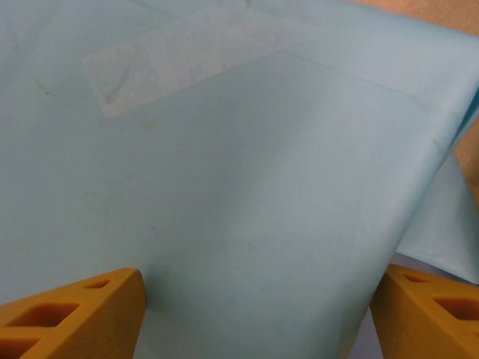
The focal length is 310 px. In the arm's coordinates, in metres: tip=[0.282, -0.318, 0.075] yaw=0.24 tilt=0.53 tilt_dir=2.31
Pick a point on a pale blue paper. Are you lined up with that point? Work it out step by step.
Pale blue paper: pixel (239, 200)
Going straight down, the gripper lands at: (254, 279)
Offset right in the image: about -0.003 m
Offset up in the image: about 0.024 m
Image right, in the arm's axes = (cos(yaw), sin(yaw)) = (cos(0.24), sin(0.24)) = (0.971, 0.238)
Image up, in the arm's axes = (-sin(yaw), cos(yaw)) = (-0.238, 0.971)
Move = offset right * image right + offset up * image up = -0.003 * (0.971, 0.238) + 0.024 * (-0.238, 0.971) = (-0.009, 0.023) m
Target = tip + move = (0.282, -0.318) + (-0.009, 0.023) = (0.273, -0.295) m
Length of the move = sqrt((-0.009)^2 + 0.023^2) = 0.025 m
Lined up (within 0.02 m)? 0.025 >= 0.02, so no
